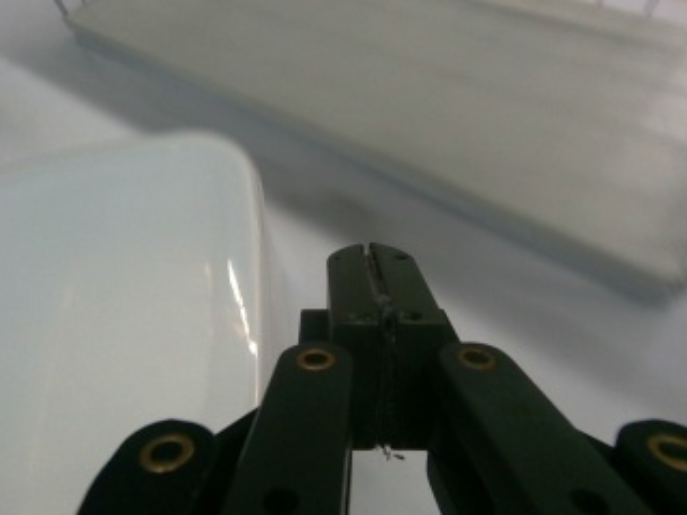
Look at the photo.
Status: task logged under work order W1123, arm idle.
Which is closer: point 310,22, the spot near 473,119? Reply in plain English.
The spot near 473,119 sits closer.
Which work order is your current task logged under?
W1123
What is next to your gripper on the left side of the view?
A glossy white container
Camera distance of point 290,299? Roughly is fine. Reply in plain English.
The depth is 8 inches.
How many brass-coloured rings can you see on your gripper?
There are four brass-coloured rings.
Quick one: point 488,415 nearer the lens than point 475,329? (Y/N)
Y
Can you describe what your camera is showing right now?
My dark gripper, with its jaws closed, is over a white surface, with a glossy white container on the left and a pale flat board behind.
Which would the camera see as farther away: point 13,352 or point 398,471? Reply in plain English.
It would be point 13,352.
